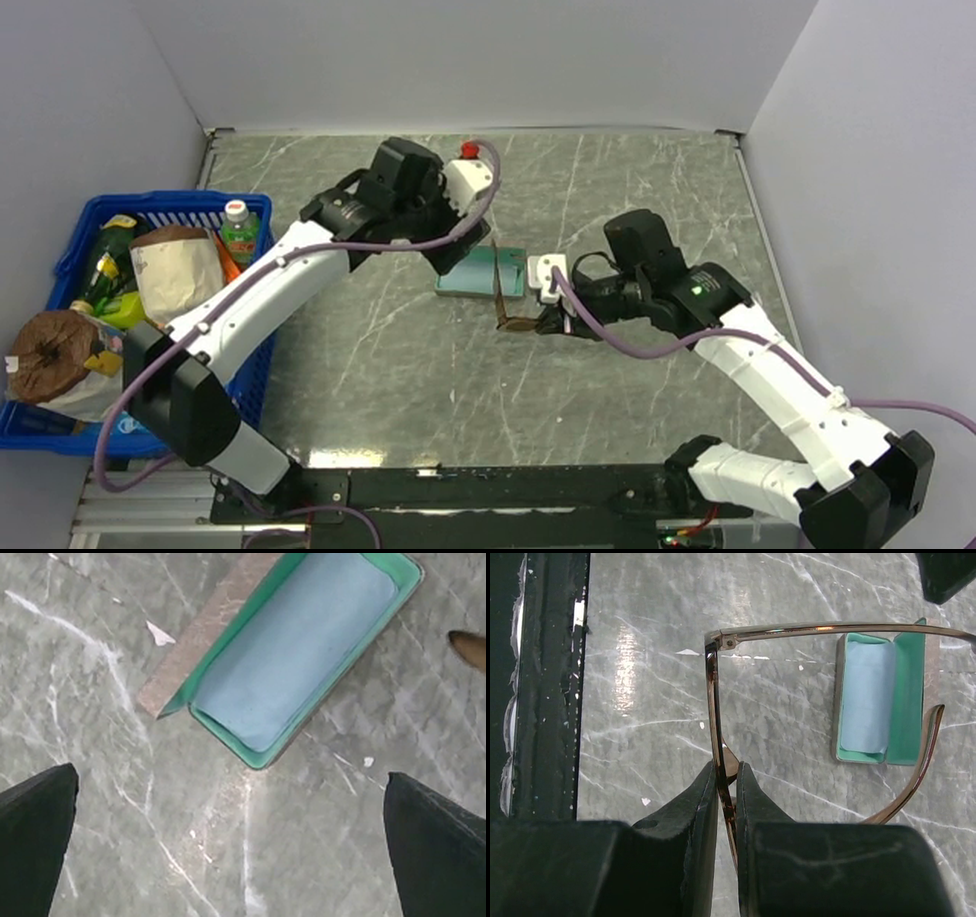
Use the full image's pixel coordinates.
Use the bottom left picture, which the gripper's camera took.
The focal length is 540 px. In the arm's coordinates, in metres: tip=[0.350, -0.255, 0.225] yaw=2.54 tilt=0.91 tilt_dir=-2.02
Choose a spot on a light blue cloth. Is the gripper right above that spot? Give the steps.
Light blue cloth: pixel (297, 632)
Spot straight below the gripper: (307, 749)
Offset right in the image ~ -0.006 m
Offset up in the image ~ 0.075 m
Image right, in the arm's axes = (cos(yaw), sin(yaw)) = (cos(2.54), sin(2.54)) = (-0.824, 0.566)
Image up, in the arm's axes = (-sin(yaw), cos(yaw)) = (-0.566, -0.824)
Move = offset right * image right + offset up * image up = -0.006 * (-0.824, 0.566) + 0.075 * (-0.566, -0.824) = (-0.038, -0.065) m
Goal = tip + move = (0.350, -0.255) + (-0.038, -0.065) = (0.312, -0.320) m
Length of the move = sqrt((-0.038)**2 + (-0.065)**2) = 0.075 m
Lined up (within 0.02 m)? 0.075 >= 0.02, so no
